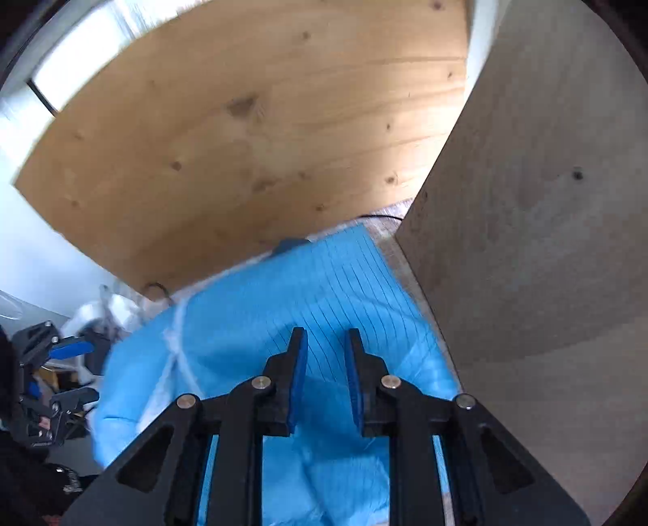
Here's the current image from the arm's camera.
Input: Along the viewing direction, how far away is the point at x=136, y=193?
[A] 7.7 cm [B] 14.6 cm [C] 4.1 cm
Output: B
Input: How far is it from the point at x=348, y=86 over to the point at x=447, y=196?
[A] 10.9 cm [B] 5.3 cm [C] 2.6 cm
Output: A
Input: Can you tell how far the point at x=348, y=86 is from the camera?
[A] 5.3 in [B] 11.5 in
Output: A
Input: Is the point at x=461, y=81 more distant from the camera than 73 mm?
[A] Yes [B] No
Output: A
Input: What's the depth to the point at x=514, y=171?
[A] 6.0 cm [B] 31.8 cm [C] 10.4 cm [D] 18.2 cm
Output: C
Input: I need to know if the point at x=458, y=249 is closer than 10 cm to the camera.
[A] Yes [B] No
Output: B
